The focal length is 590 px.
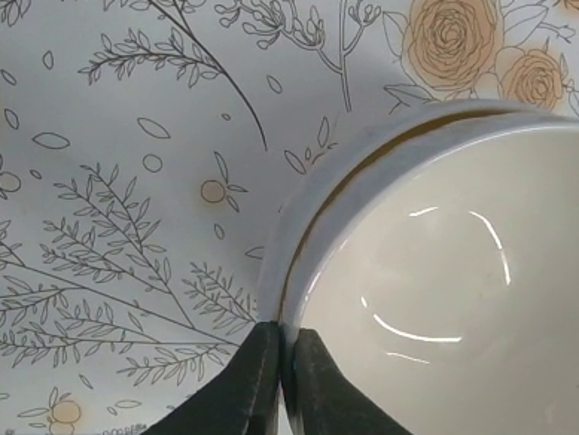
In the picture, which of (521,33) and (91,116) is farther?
(521,33)

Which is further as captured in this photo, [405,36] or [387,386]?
[405,36]

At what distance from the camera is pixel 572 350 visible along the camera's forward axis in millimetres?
183

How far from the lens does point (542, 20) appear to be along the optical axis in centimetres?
22.3

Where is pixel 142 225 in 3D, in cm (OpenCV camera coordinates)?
(-5.0, 0.3, 20.0)

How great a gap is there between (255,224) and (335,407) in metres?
0.127

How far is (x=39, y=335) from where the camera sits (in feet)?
0.653

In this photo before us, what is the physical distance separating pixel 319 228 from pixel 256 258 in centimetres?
8.1

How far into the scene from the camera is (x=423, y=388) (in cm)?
18.9

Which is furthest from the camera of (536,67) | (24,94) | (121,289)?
(536,67)

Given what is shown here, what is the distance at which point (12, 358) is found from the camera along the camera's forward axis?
0.651 ft

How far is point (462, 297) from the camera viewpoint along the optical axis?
0.195 metres

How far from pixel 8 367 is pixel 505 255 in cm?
17.4

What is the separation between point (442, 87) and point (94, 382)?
167 millimetres

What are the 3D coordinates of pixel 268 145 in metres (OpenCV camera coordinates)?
(-0.007, -0.025, 0.206)

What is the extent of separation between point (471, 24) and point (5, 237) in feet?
0.581

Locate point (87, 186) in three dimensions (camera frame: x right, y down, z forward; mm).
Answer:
(-66, -10, 192)

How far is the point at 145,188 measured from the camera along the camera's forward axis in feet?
0.648

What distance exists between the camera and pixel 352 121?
0.212m

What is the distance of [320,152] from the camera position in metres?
0.212

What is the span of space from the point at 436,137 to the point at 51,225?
127 mm

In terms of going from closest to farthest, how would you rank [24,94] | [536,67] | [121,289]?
[24,94] → [121,289] → [536,67]

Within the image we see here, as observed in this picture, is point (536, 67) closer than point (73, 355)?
No
